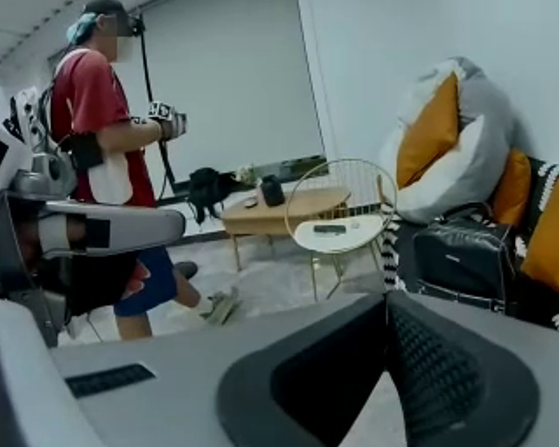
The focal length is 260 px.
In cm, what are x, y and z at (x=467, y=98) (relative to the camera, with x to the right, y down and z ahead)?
(67.8, -45.8, 72.8)

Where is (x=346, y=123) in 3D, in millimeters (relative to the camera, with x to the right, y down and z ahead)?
(550, -871, 2144)

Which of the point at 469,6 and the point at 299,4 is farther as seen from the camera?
the point at 299,4

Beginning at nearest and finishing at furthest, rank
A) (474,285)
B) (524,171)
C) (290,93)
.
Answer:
(474,285) < (524,171) < (290,93)

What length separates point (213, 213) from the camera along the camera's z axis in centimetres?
292.8

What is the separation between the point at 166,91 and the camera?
2.78 meters

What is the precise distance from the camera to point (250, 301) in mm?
1792

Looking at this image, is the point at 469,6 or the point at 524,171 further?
the point at 469,6

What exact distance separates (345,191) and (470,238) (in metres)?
1.33

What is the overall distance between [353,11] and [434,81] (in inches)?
54.34

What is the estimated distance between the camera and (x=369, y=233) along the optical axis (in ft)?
3.61

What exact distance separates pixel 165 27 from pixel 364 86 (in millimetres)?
2341

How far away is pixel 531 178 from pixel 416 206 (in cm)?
51.0

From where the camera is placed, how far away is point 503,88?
78.6 cm

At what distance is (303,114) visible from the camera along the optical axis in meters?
2.39

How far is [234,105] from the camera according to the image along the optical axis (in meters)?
2.58

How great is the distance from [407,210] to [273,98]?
1.87m

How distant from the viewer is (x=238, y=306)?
1.79 metres

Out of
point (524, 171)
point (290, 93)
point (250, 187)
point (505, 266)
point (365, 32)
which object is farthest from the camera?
point (250, 187)

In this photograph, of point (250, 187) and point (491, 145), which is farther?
point (250, 187)

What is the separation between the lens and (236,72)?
2453 mm

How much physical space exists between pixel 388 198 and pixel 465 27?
3.684ft

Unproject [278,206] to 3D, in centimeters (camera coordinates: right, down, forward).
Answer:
(-0.8, -11.2, 187.8)
